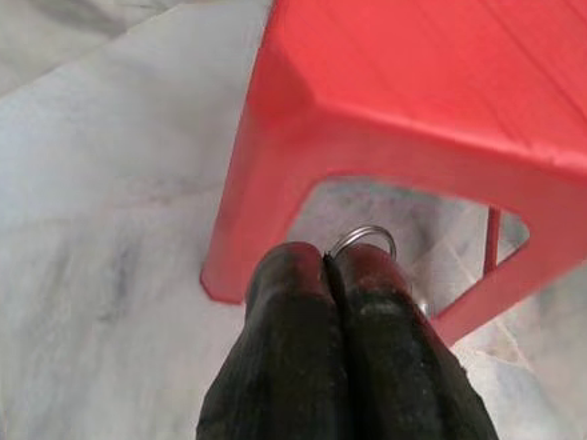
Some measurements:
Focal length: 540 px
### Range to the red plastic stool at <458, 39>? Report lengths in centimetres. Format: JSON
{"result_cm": 30.7}

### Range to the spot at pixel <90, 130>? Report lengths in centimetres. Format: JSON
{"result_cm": 73.4}

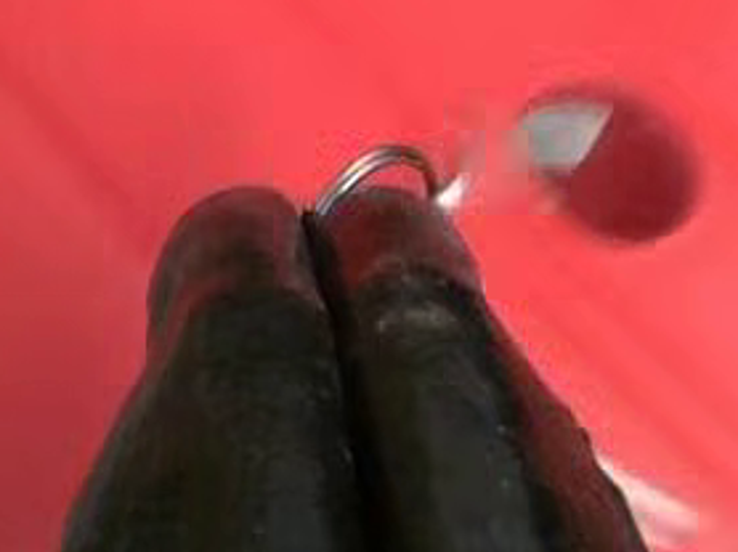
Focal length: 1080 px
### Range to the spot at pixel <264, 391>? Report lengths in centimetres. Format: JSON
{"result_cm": 6.2}

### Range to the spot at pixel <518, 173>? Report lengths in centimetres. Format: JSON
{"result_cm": 17.8}

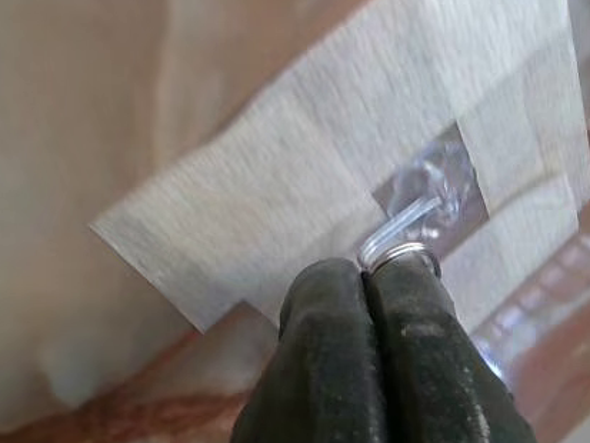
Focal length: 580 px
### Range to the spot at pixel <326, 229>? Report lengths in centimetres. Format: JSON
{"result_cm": 11.5}

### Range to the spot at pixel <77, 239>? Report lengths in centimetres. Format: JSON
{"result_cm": 9.1}

